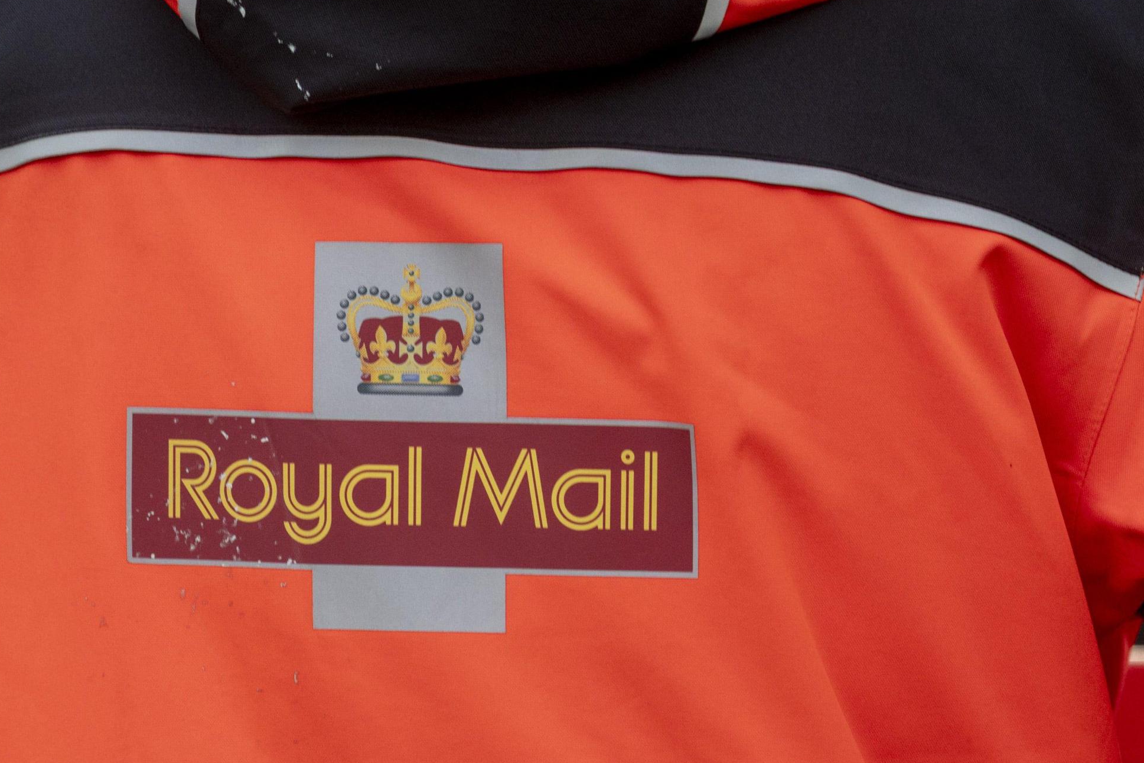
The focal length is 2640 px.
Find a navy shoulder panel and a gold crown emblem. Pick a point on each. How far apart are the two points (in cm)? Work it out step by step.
Navy shoulder panel: at (839, 83), depth ~ 94.5 cm
Gold crown emblem: at (410, 335), depth ~ 93.0 cm
Difference across the image ~ 17.6 cm
Depth difference = 94.5 - 93.0 = 1.5 cm
Distance = sqrt(difference across the image**2 + depth difference**2) = sqrt(17.6**2 + 1.5**2) = 17.7 cm
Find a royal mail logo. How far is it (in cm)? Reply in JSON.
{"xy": [413, 460], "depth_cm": 93.6}
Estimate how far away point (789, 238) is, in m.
0.935
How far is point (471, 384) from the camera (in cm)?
93.4
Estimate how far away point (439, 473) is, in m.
0.936
